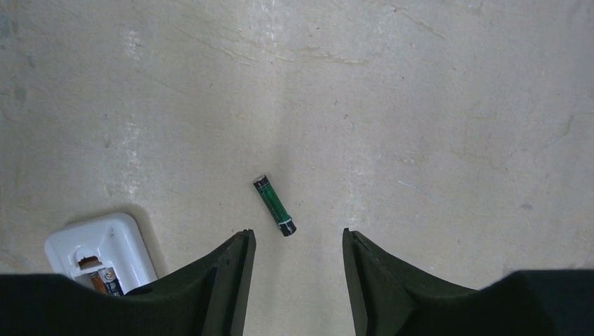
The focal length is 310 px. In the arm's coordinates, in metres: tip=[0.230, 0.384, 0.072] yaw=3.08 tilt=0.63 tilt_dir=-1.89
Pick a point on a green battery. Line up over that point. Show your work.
Green battery: at (283, 220)
Spot straight below the gripper: (283, 193)
Error right in the picture ≈ -0.001 m
Error up in the picture ≈ -0.015 m
Picture right, in the arm's axes = (cos(yaw), sin(yaw)) = (cos(3.08), sin(3.08)) = (-0.998, 0.062)
Picture up, in the arm's axes = (-sin(yaw), cos(yaw)) = (-0.062, -0.998)
Move = error right · picture right + error up · picture up = -0.001 · (-0.998, 0.062) + (-0.015) · (-0.062, -0.998) = (0.002, 0.015) m
Goal = tip + move = (0.230, 0.384) + (0.002, 0.015) = (0.232, 0.399) m
Distance to move = √(0.002² + 0.015²) = 0.015 m
Already lined up (within 0.02 m)? 0.015 < 0.02, so yes
